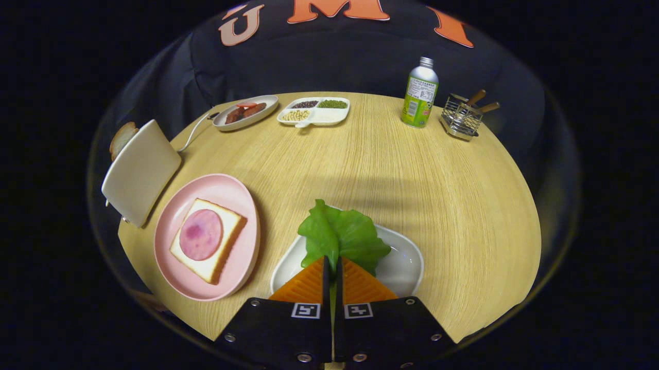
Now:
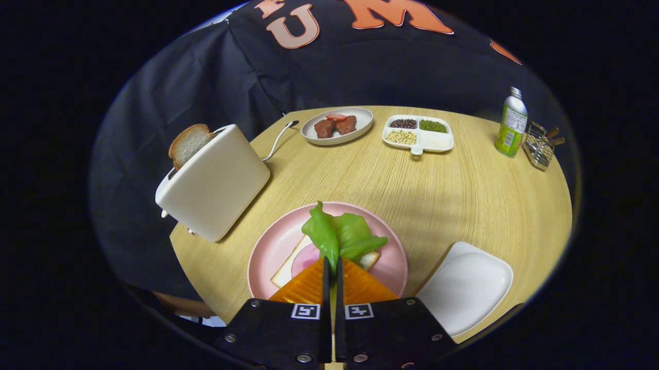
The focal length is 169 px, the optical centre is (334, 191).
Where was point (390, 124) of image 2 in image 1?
[292, 106]
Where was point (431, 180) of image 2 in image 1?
[312, 150]
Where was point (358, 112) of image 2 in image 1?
[268, 99]
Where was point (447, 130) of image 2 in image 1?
[345, 106]
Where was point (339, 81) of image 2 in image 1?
[264, 72]
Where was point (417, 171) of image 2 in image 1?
[300, 143]
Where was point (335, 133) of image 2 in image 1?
[240, 119]
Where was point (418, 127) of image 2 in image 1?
[316, 106]
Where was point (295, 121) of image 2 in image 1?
[216, 113]
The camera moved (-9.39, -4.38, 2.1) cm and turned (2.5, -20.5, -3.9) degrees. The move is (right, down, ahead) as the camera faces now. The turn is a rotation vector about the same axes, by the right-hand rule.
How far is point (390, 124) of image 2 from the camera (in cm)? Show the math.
In image 1: (292, 106)
Lens distortion: too large to triangulate
Estimated depth ~ 37.0 cm
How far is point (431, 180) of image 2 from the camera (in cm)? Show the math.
In image 1: (312, 150)
Lens distortion: too large to triangulate
Estimated depth ~ 24.5 cm
